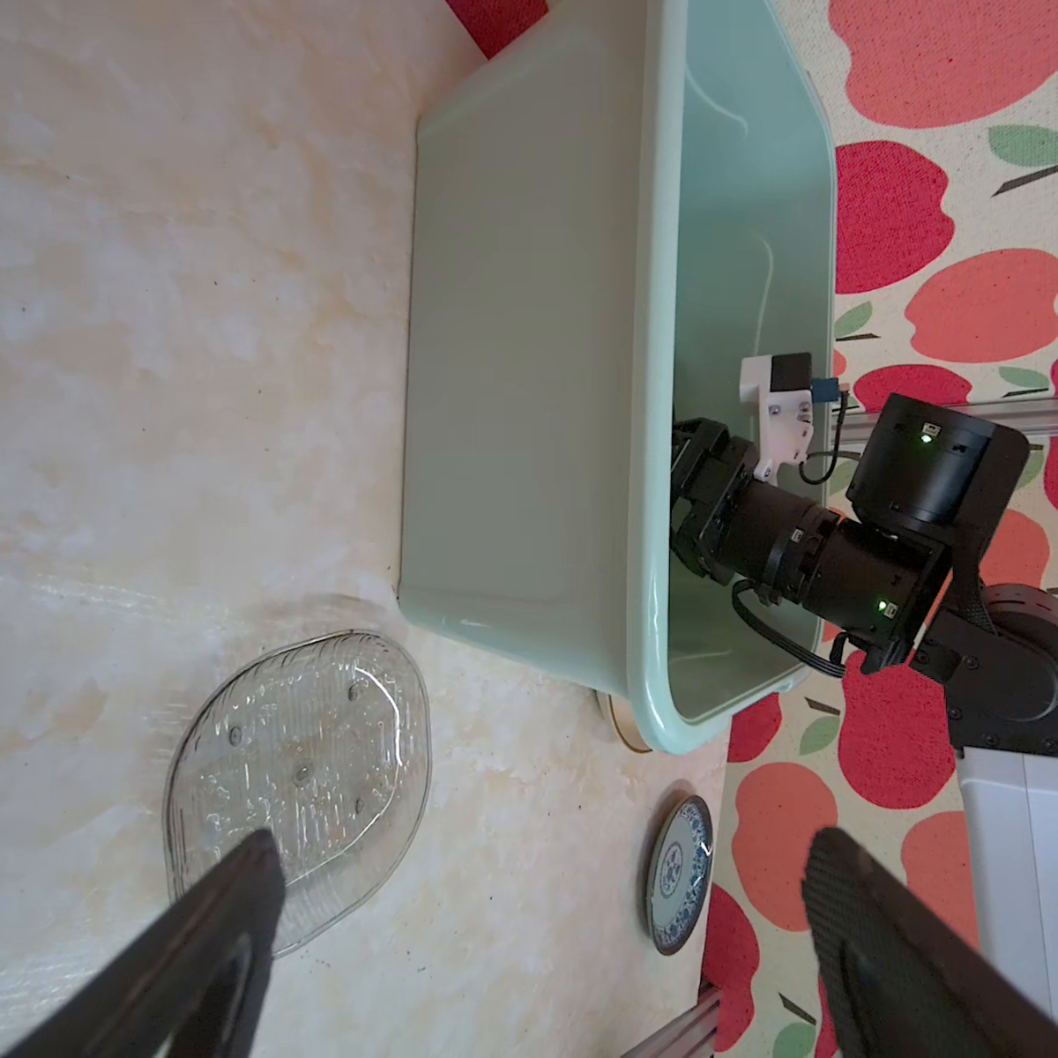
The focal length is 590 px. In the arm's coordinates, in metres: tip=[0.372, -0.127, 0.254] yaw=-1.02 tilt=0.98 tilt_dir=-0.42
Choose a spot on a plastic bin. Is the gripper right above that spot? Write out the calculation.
Plastic bin: pixel (627, 214)
Going straight down, the gripper lands at: (87, 659)
Error right in the image ≈ 0.135 m
Error up in the image ≈ 0.170 m
Image right, in the arm's axes = (cos(yaw), sin(yaw)) = (cos(-1.02), sin(-1.02)) = (0.523, -0.852)
Image up, in the arm's axes = (-sin(yaw), cos(yaw)) = (0.852, 0.523)
Move = error right × image right + error up × image up = 0.135 × (0.523, -0.852) + 0.170 × (0.852, 0.523) = (0.215, -0.026) m
Target = tip + move = (0.372, -0.127) + (0.215, -0.026) = (0.587, -0.153) m
Length of the move = √(0.215² + (-0.026)²) = 0.217 m
Lined up (within 0.02 m)? 0.217 ≥ 0.02, so no
